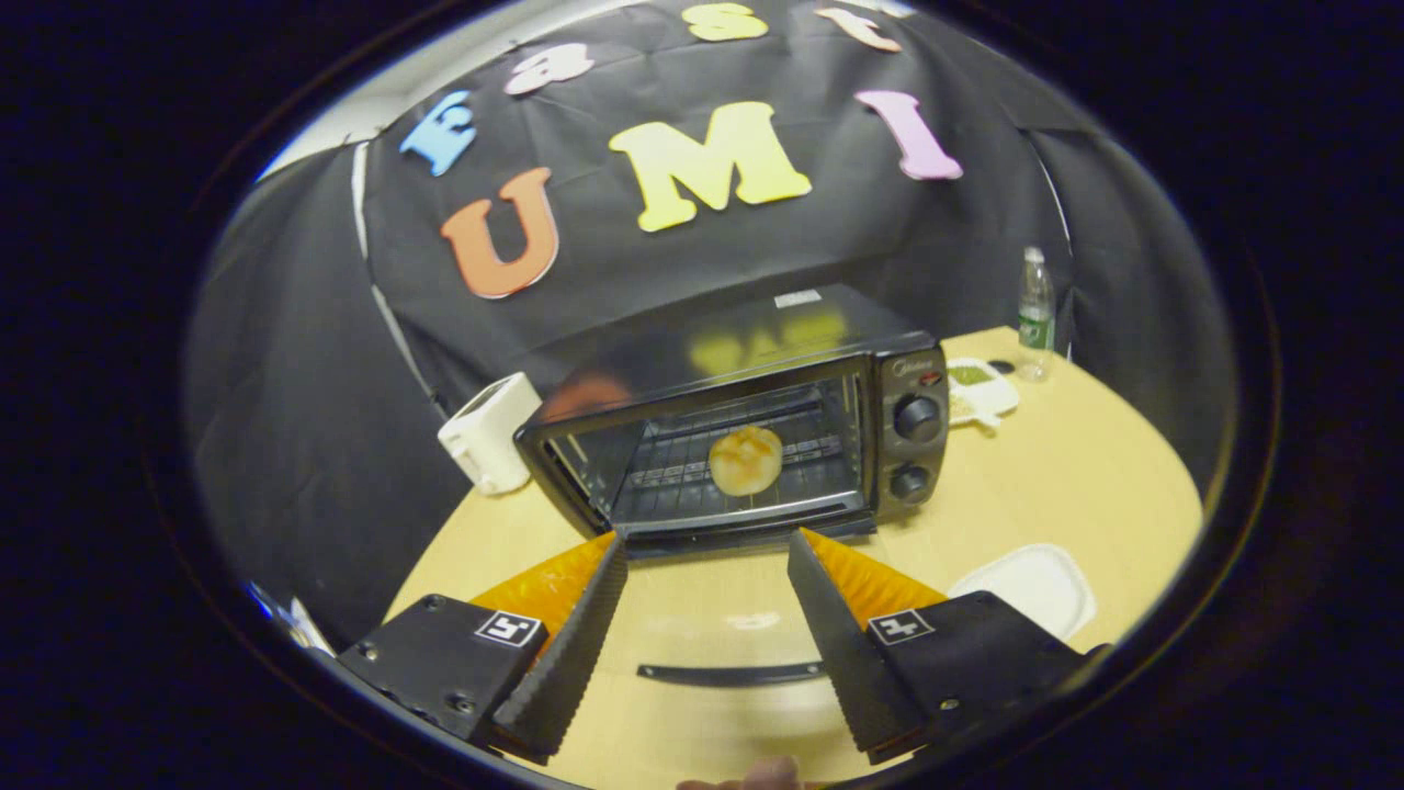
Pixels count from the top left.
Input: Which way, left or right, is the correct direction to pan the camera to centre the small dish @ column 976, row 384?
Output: Right
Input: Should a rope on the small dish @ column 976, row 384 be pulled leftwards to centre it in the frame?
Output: Yes
